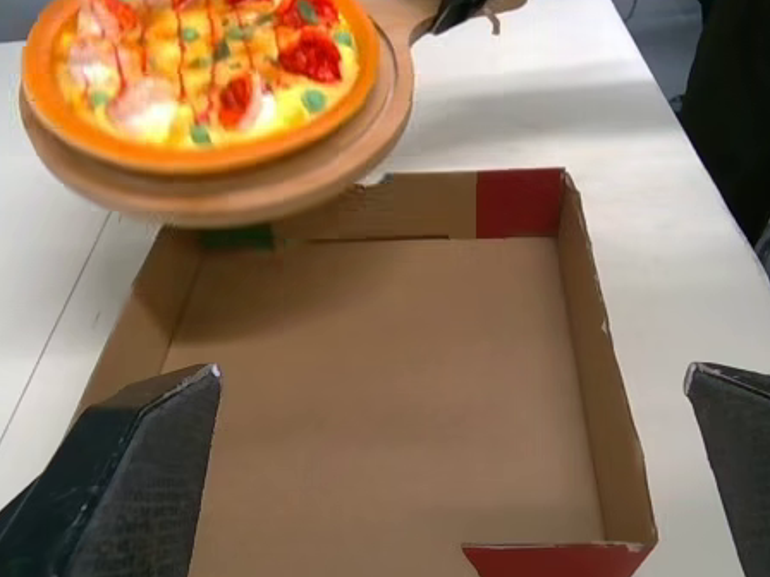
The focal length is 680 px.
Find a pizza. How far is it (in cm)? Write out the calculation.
Location: (212, 54)
Edge pixels: (55, 32), (372, 74)
Apparent size = √((372 - 55)² + (74 - 32)²) = 320 px
Physical size ≈ 15.3 cm
Depth = focal length × physical size / apparent size = 680 × 15.3 / 320 = 32.5 cm
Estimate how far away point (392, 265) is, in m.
0.38
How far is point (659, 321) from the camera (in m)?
0.34
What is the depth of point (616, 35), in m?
0.58
